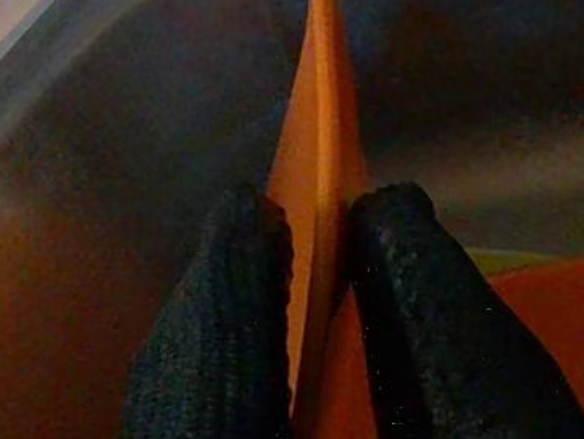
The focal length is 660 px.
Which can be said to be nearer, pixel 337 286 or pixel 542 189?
pixel 337 286

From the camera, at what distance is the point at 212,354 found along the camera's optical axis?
0.066m

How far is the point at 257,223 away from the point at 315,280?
1.3cm

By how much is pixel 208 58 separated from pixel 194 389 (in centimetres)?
24.0

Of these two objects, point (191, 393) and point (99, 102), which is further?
point (99, 102)

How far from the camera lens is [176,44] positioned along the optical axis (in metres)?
0.280

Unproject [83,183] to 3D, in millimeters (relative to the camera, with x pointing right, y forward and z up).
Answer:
(-82, 253, 15)

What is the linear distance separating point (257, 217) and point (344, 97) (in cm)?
3.3

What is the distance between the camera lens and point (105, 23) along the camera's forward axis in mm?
272

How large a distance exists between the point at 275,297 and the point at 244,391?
14mm

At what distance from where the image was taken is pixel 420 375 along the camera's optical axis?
6.8 cm

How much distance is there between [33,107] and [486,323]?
0.723 feet

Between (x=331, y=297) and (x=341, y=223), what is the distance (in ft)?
0.035

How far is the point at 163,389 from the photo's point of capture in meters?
0.065

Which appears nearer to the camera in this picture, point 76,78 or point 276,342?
point 276,342

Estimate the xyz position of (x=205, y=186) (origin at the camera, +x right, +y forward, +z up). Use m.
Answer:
(-0.040, 0.298, 0.016)

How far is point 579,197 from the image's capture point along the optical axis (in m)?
0.310

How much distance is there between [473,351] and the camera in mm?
67

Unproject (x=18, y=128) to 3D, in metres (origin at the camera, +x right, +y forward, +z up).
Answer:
(-0.103, 0.239, 0.034)

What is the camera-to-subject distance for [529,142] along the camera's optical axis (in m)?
0.321

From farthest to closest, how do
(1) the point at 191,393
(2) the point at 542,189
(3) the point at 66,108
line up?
(2) the point at 542,189 > (3) the point at 66,108 > (1) the point at 191,393

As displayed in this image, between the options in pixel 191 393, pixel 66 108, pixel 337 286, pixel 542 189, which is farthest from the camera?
pixel 542 189

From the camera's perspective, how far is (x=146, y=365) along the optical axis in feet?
0.228
